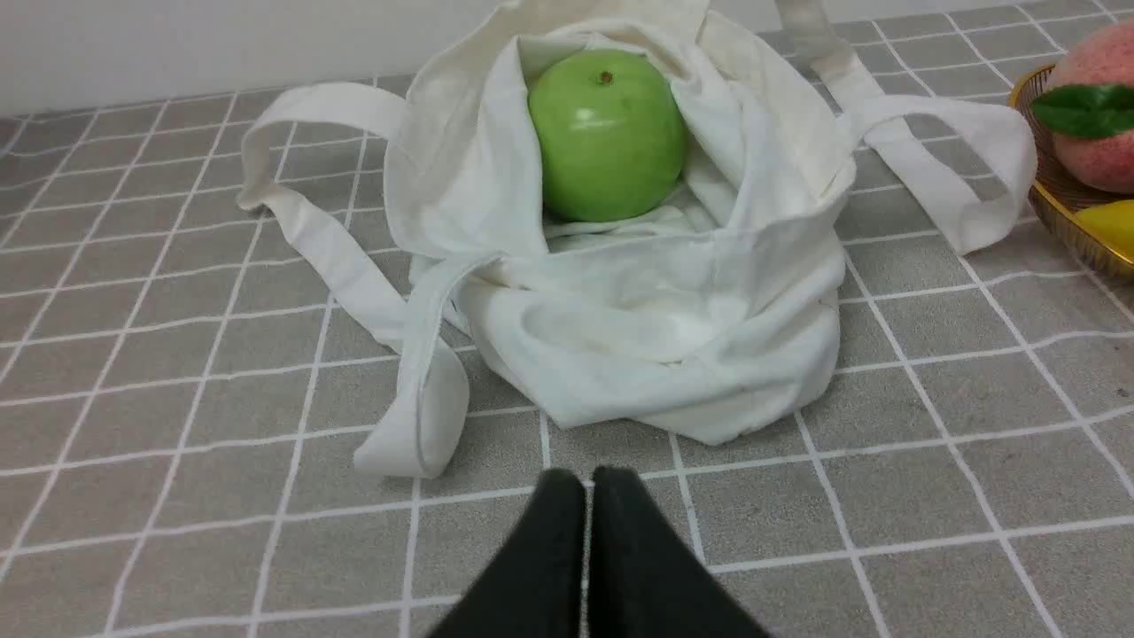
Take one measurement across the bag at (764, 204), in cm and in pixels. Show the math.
True size ≈ 32.5 cm
Edge pixels: (305, 257), (1033, 174)
Apparent size = √((1033 − 305)² + (257 − 174)²) = 733 px
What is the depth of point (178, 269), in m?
0.402
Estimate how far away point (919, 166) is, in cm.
40.8
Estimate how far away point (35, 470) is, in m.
0.311
